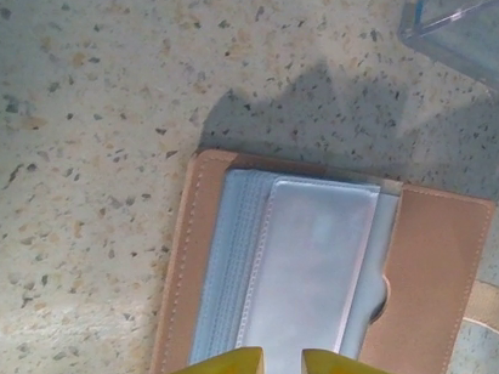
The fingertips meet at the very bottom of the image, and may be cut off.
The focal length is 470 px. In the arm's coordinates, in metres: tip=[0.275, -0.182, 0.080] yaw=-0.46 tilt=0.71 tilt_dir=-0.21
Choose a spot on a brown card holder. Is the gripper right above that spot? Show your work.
Brown card holder: at (441, 227)
Spot straight below the gripper: (137, 258)
Offset right in the image ≈ 0.135 m
Offset up in the image ≈ -0.017 m, after correcting for the viewing angle (in raw pixels, the point is above the landing spot)
Image right, in the arm's axes = (cos(yaw), sin(yaw)) = (cos(-0.46), sin(-0.46)) = (0.896, -0.444)
Image up, in the arm's axes = (-sin(yaw), cos(yaw)) = (0.444, 0.896)
Move = offset right × image right + offset up × image up = 0.135 × (0.896, -0.444) + (-0.017) × (0.444, 0.896) = (0.113, -0.075) m
New position = tip + move = (0.275, -0.182) + (0.113, -0.075) = (0.388, -0.257) m
Distance to move = √(0.113² + (-0.075)²) = 0.136 m
Lined up (within 0.02 m)? 0.136 ≥ 0.02, so no
